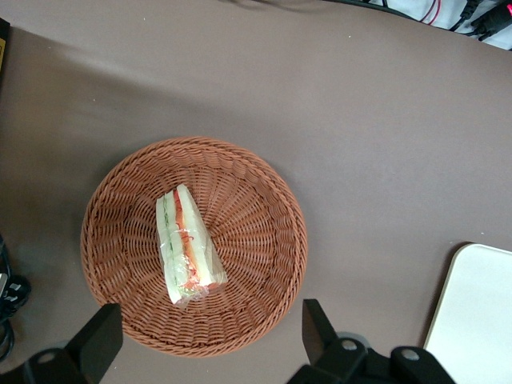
(1) Would you mind estimating how wide the sandwich near (186, 249) is?
(A) 2.8 centimetres
(B) 1.3 centimetres
(C) 6.0 centimetres
(D) 12.7 centimetres
Solution: (C)
(2) How far away from the viewer does the sandwich near (186, 249) sit?
(A) 15.0 centimetres
(B) 54.9 centimetres
(C) 23.1 centimetres
(D) 35.6 centimetres
Solution: (D)
(3) If I'm looking through this camera, how far away is the round reddish-brown basket near (249, 240)?
(A) 44.4 centimetres
(B) 20.9 centimetres
Solution: (A)
